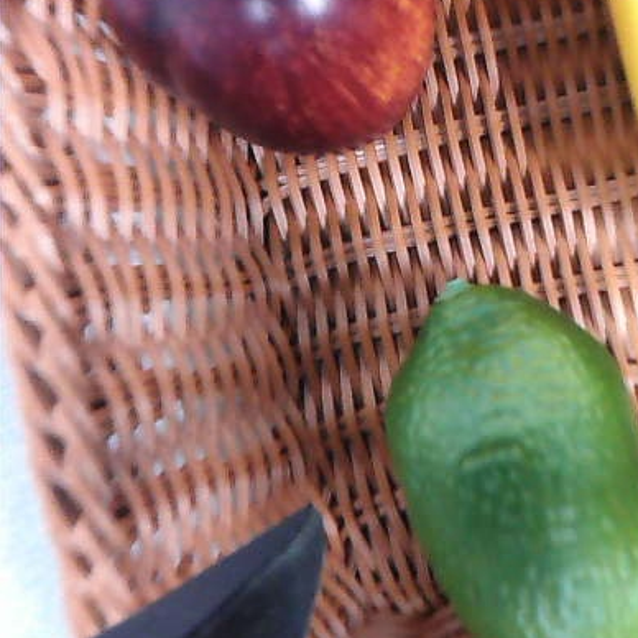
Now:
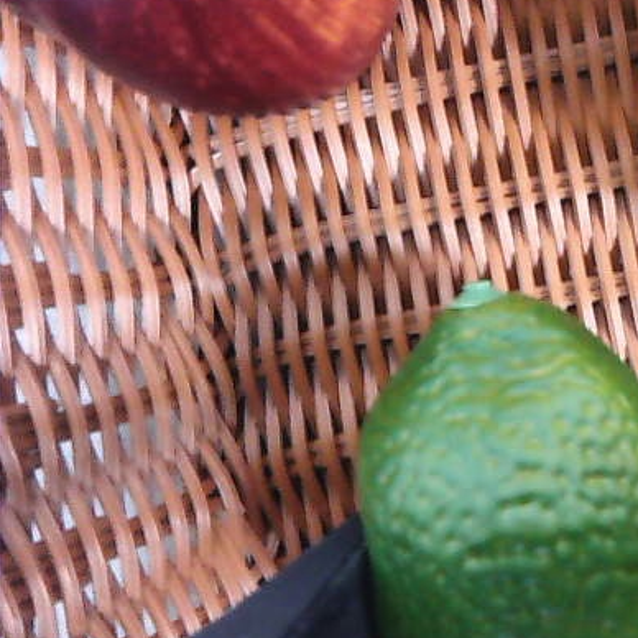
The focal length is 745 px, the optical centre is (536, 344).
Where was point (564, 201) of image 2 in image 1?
[554, 216]
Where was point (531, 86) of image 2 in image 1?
[526, 130]
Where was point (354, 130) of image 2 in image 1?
[390, 166]
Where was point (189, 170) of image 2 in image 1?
[263, 198]
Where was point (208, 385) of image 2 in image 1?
[278, 365]
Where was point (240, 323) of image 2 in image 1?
[301, 317]
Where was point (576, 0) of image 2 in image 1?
[558, 65]
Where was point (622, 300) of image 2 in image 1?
[601, 292]
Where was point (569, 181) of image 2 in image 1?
[558, 201]
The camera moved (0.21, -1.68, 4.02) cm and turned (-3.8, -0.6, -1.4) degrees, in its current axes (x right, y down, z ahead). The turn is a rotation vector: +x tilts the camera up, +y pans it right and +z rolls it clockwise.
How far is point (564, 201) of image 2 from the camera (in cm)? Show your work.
In image 1: (554, 216)
Lens distortion: small
With the camera's turn undone = (554, 216) rotated by (3.8, 0.6, 1.4) degrees = (566, 165)
Shift in y = 165 - 201 = -36 px
Pixels from centre = 165 - 344 = -179 px
Depth = (focal length * move down - pixels from centre * move ahead) / shift = (745 * (-1.68) - (-179) * 4.02) / (-36) = (-1251.6 - (-719.58)) / (-36) = -532.02 / (-36) = 14.8 cm
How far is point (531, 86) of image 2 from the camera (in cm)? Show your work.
In image 1: (526, 130)
Lens distortion: small
With the camera's turn undone = (526, 130) rotated by (3.8, 0.6, 1.4) degrees = (540, 75)
Shift in y = 75 - 86 = -11 px
Pixels from centre = 75 - 344 = -269 px
Depth = (focal length * move down - pixels from centre * move ahead) / shift = (745 * (-1.68) - (-269) * 4.02) / (-11) = (-1251.6 - (-1081.38)) / (-11) = -170.22 / (-11) = 15.5 cm
